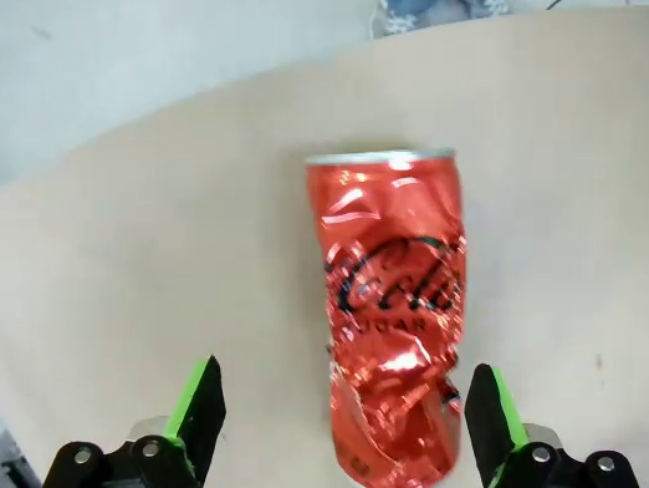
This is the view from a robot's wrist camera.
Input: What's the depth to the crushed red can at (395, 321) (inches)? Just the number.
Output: 6
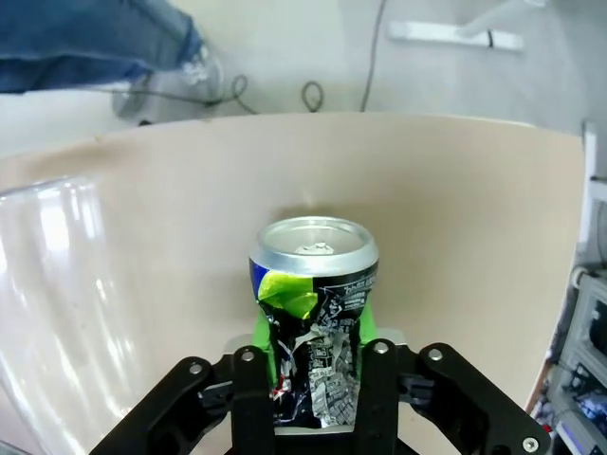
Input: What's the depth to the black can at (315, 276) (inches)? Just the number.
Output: 4
